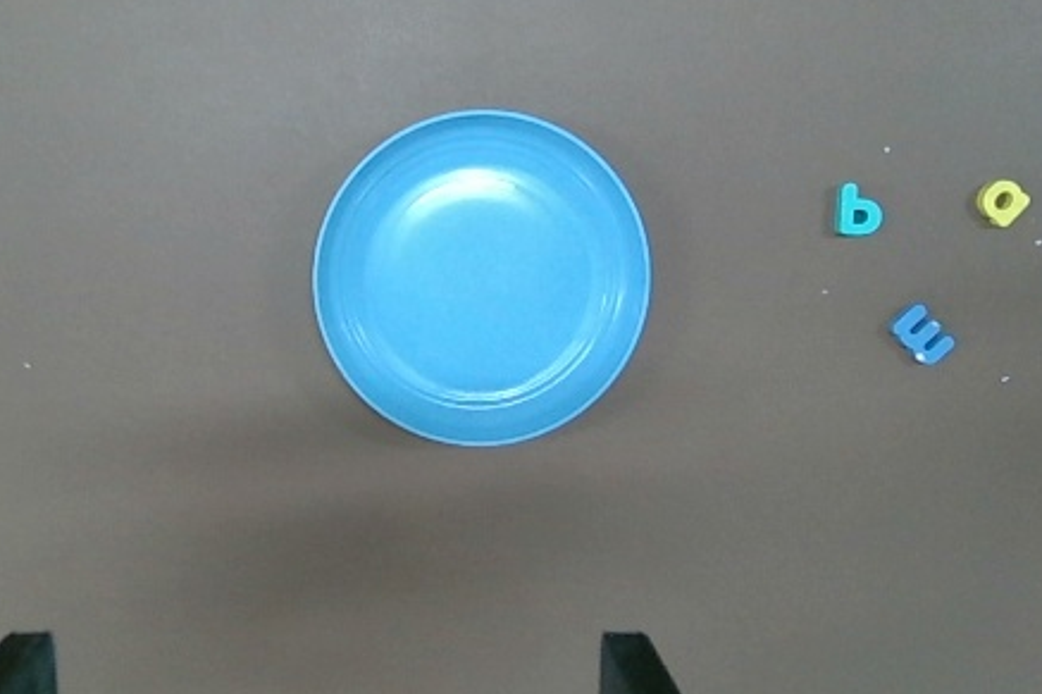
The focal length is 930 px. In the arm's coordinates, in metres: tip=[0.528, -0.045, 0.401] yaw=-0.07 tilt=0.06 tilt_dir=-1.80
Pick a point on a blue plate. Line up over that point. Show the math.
Blue plate: pixel (480, 263)
Spot straight below the gripper: (378, 311)
Gap right in the image ≈ 0.062 m
Gap up in the image ≈ 0.027 m
Image right, in the arm's axes = (cos(yaw), sin(yaw)) = (cos(-0.07), sin(-0.07)) = (0.998, -0.070)
Image up, in the arm's axes = (-sin(yaw), cos(yaw)) = (0.070, 0.998)
Move = gap right · image right + gap up · image up = 0.062 · (0.998, -0.070) + 0.027 · (0.070, 0.998) = (0.064, 0.023) m
Goal = tip + move = (0.528, -0.045) + (0.064, 0.023) = (0.592, -0.022) m
Distance to move = √(0.064² + 0.023²) = 0.068 m
Already lined up (within 0.02 m)? 0.068 ≥ 0.02, so no
